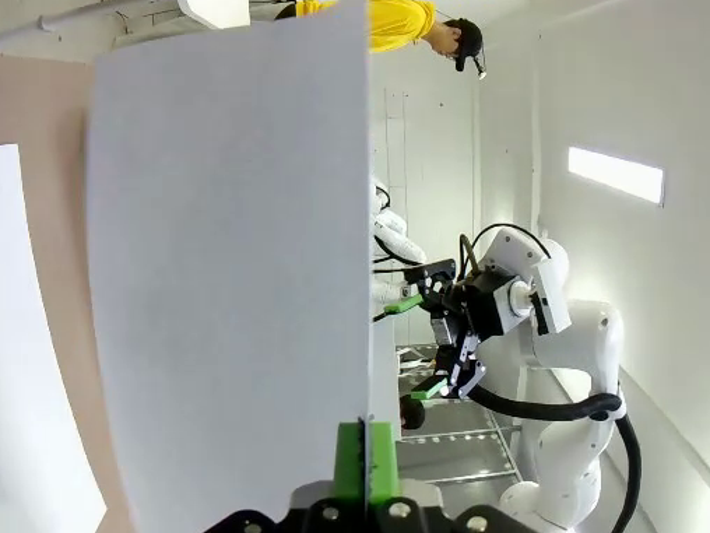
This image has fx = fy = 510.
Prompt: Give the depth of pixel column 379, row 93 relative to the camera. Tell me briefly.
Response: Pixel column 379, row 93 sits about 5.09 metres away.

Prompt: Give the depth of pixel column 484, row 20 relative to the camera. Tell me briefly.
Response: Pixel column 484, row 20 sits about 3.94 metres away.

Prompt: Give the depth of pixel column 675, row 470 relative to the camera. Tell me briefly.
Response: Pixel column 675, row 470 sits about 2.16 metres away.

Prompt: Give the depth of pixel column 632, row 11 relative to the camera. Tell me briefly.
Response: Pixel column 632, row 11 sits about 2.23 metres away.

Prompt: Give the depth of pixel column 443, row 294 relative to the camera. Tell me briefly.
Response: Pixel column 443, row 294 sits about 0.55 metres away.

